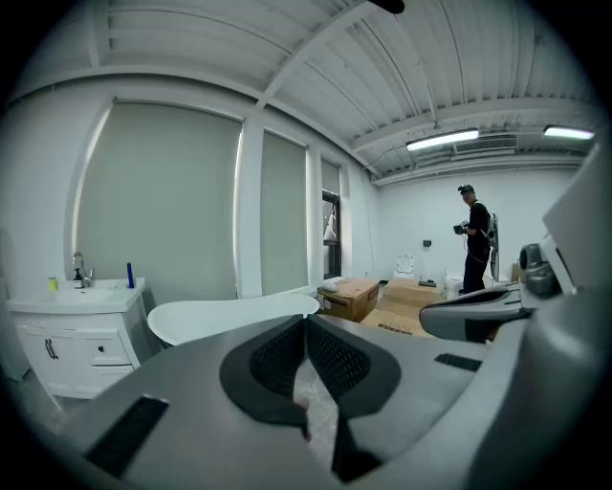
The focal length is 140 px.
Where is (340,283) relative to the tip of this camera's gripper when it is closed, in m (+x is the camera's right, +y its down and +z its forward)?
(0.455, 0.453, 1.693)

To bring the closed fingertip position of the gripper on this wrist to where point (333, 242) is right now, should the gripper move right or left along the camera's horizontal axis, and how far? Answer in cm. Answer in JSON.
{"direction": "right", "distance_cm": 50.3}

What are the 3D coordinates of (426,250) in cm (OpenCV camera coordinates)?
(274.4, 12.8, 269.7)

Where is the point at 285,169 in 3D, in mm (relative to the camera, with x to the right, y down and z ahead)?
(-259, -991, 1784)

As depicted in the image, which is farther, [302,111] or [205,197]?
[302,111]

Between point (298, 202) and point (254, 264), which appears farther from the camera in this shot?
point (298, 202)

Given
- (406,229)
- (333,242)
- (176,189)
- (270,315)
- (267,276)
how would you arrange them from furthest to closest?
(406,229) > (333,242) > (267,276) > (270,315) > (176,189)

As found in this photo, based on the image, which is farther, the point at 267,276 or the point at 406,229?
the point at 406,229

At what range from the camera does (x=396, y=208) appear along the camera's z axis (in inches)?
123.84

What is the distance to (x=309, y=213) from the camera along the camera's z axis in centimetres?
201.1

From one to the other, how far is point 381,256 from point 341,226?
1616mm

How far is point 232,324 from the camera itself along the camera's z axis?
3.673ft

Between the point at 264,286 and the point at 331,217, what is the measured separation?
1.77 metres

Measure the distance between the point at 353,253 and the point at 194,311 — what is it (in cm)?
238.1

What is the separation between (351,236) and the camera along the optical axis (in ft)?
8.14

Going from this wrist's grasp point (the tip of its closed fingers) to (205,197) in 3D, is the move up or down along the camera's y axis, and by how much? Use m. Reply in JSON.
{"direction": "up", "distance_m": 0.499}

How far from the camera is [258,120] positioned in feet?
4.44

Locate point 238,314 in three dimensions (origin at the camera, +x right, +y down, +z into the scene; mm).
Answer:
(-604, 637, 1179)

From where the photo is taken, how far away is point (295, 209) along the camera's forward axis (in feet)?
6.23

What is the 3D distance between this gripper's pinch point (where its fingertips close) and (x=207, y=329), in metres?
1.33

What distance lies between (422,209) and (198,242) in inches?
160.52

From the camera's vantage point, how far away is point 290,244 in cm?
184.9

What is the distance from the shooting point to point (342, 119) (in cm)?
171.4

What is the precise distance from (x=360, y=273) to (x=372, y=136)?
2.46m

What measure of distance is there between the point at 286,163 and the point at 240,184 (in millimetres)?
818

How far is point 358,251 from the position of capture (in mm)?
2632

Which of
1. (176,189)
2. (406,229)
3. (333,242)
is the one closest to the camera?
(176,189)
